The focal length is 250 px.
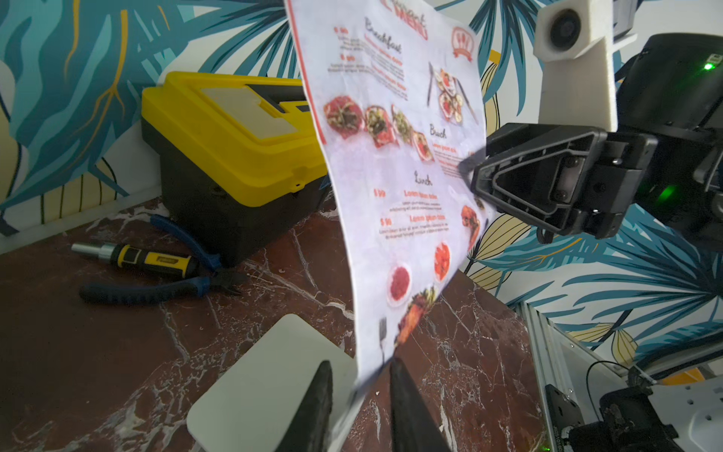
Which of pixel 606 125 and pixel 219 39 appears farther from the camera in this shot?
pixel 219 39

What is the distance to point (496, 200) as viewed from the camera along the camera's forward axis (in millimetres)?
169

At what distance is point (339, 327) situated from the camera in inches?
14.73

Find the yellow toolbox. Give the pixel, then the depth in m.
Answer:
[234,129], 0.258 m

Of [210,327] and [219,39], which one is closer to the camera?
[210,327]

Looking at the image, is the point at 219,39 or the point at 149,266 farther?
the point at 219,39

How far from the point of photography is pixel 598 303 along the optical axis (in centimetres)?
60.7

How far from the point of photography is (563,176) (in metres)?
0.172

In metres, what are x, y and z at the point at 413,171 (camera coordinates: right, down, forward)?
(0.027, -0.026, 0.132)

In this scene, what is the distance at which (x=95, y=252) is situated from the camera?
27.7cm

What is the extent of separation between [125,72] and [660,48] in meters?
0.507

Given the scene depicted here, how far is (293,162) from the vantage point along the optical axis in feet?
0.970

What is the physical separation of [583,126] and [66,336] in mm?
455

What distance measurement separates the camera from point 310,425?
0.211 feet

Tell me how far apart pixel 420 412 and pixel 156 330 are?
1.035 feet

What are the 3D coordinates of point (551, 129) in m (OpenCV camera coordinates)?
(0.133, -0.063, 0.176)

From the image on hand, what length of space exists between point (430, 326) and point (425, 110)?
1.307ft

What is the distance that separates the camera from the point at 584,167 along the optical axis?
166mm

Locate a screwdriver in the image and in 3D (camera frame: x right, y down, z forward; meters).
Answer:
[137, 255], at (-0.254, 0.033, 0.286)
